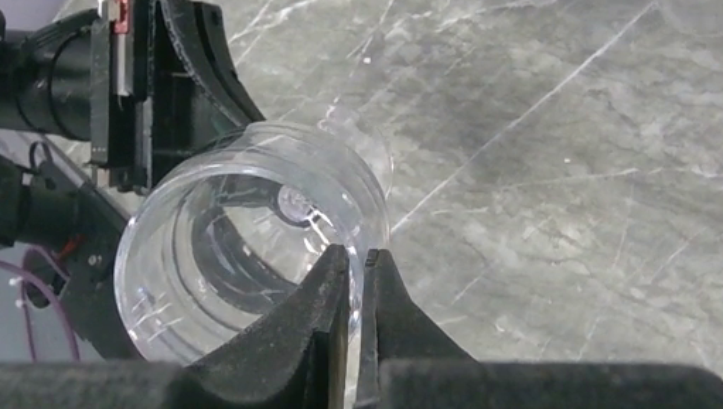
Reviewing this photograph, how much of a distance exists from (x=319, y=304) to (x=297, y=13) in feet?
1.746

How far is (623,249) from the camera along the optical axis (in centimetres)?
39.7

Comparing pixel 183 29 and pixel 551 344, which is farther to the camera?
pixel 551 344

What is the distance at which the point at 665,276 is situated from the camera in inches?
14.98

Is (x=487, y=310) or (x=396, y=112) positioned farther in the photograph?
(x=396, y=112)

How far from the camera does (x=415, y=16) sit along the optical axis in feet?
1.708

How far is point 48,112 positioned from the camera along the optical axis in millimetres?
323

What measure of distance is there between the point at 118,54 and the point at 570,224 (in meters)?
0.301

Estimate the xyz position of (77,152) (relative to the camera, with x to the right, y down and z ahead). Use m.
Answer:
(-0.342, -0.063, 0.745)

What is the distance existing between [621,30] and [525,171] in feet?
0.396

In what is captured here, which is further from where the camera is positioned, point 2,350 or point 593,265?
point 2,350

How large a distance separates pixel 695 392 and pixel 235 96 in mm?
305

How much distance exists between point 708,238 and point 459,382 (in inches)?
15.68

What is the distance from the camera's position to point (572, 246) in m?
0.414

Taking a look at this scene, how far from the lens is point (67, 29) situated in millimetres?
322

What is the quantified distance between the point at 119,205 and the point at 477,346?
0.431m

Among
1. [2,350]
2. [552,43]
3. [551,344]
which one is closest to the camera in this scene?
[551,344]

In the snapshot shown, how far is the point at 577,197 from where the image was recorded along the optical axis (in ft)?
1.373

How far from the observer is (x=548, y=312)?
1.360 ft

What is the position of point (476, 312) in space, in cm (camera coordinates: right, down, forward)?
(8.3, 7.7, 44.1)

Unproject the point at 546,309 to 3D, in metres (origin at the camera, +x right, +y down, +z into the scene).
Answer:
(0.126, 0.071, 0.415)

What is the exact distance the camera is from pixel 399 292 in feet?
0.371

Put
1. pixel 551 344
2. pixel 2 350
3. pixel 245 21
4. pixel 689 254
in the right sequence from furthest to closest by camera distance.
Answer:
pixel 2 350 → pixel 245 21 → pixel 551 344 → pixel 689 254
